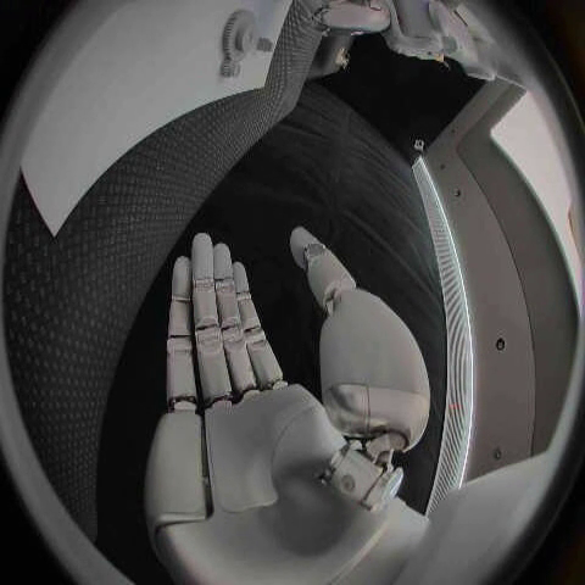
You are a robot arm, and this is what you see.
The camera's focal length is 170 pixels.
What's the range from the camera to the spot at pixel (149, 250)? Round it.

approx. 18 centimetres

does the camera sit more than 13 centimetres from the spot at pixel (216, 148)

yep

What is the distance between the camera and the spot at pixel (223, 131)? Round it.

approx. 22 centimetres

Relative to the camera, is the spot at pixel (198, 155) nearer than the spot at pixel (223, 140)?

yep

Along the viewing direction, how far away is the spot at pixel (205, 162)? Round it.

approx. 22 centimetres

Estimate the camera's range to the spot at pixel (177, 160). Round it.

approx. 16 centimetres

